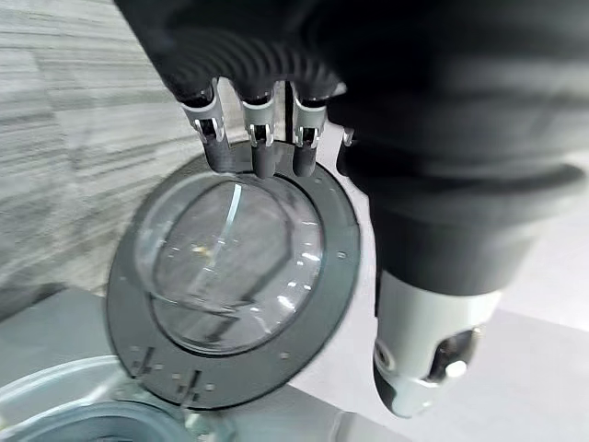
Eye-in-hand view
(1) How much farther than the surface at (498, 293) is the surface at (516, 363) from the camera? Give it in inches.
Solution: 35 inches
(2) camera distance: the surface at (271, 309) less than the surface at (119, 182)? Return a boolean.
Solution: True
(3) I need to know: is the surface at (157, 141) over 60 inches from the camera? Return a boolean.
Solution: False
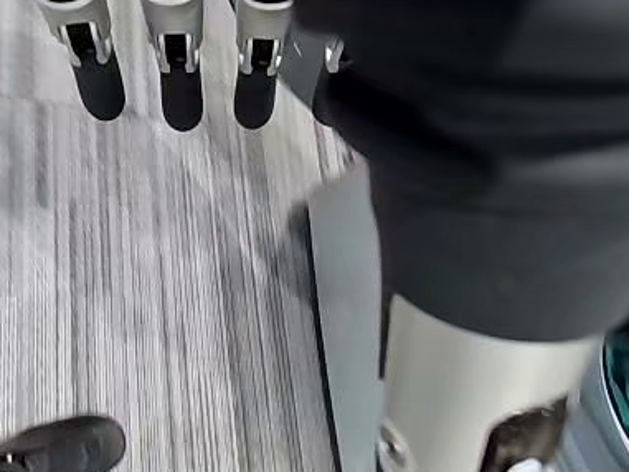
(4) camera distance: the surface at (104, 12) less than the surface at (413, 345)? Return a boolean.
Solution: False
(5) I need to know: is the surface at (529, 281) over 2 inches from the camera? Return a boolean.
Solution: True
